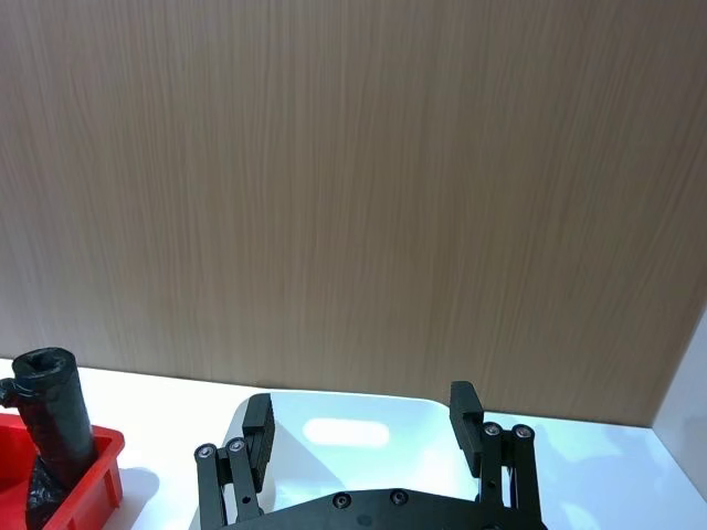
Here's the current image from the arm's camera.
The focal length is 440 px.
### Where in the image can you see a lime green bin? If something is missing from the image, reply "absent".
absent

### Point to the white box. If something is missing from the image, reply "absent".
column 355, row 433

